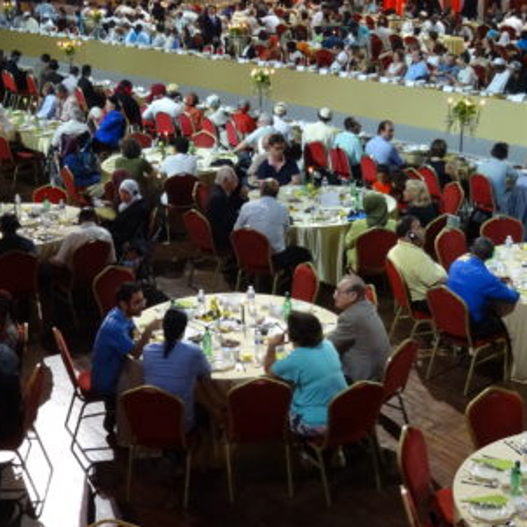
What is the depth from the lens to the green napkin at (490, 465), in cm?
560.2
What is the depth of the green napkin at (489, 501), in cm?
525.8
